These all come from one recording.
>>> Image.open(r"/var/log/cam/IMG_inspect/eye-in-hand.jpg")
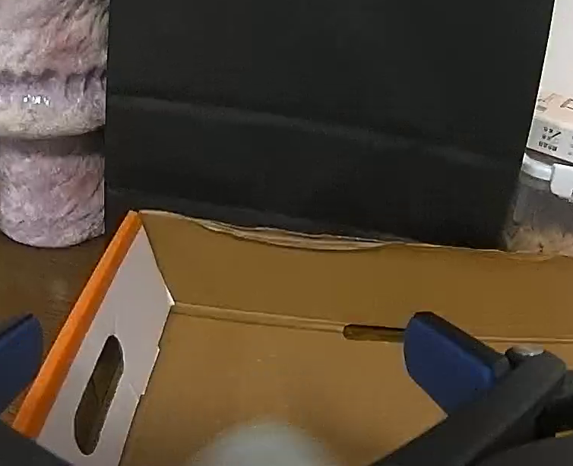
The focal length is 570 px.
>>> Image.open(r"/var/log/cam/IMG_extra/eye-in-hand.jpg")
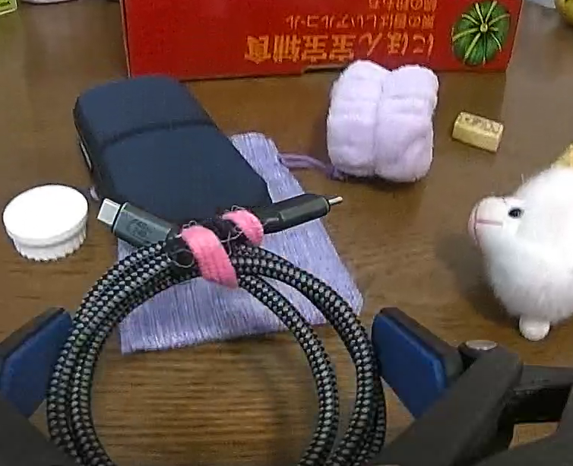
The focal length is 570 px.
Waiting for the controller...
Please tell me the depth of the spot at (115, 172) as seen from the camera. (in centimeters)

25.6

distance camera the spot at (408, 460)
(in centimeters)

7.0

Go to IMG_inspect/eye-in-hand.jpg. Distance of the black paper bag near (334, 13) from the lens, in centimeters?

28.7

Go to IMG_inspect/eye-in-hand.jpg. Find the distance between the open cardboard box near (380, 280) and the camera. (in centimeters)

33.5

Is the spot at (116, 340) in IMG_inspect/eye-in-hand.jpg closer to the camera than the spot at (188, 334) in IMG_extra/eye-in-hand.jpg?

no

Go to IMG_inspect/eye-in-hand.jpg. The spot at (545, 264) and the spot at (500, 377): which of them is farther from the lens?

spot at (545, 264)

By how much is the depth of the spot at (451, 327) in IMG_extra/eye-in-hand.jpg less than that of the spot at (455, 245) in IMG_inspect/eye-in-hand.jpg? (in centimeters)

10.6

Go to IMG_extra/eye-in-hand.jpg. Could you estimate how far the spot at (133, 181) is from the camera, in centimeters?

25.1

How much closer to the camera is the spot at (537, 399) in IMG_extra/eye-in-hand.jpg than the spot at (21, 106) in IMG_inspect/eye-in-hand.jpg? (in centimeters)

22.7

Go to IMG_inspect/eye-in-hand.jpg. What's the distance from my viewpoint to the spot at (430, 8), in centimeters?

27.5

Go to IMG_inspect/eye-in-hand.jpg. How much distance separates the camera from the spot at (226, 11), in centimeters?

29.6

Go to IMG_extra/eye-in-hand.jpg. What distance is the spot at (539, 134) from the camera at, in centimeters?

37.3

